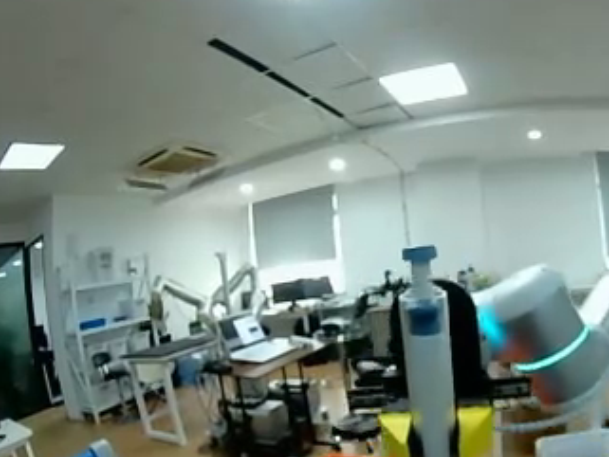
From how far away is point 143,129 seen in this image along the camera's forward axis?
335.8cm

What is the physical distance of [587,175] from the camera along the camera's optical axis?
4.294m

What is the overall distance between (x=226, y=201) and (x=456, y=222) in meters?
3.459

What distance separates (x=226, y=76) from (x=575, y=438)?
3.075m

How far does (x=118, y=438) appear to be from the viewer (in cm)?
316.1

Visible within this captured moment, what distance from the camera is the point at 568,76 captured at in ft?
8.636

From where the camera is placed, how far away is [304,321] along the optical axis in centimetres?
550.0

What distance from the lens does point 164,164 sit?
13.978 feet

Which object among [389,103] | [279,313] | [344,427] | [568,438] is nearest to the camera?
[568,438]

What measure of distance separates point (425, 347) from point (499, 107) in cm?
385.3

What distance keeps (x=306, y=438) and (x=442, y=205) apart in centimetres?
363.9

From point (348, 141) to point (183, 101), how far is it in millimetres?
1845

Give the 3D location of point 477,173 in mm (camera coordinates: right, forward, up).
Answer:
(2205, 4959, 792)

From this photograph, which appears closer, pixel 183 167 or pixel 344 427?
pixel 344 427

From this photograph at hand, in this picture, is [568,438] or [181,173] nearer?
[568,438]

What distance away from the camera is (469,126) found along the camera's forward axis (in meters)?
3.786

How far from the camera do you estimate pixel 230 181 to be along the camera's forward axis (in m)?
5.110

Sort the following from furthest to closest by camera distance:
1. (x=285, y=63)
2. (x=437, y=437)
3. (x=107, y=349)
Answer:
(x=107, y=349) → (x=285, y=63) → (x=437, y=437)

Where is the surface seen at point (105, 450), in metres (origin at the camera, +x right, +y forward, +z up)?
(-0.223, 0.333, -0.197)

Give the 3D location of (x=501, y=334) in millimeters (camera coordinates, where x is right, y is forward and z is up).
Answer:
(213, 388, -113)

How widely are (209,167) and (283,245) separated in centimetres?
202.5

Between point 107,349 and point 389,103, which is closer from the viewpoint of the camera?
point 389,103

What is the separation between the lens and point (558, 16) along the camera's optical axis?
1885 millimetres
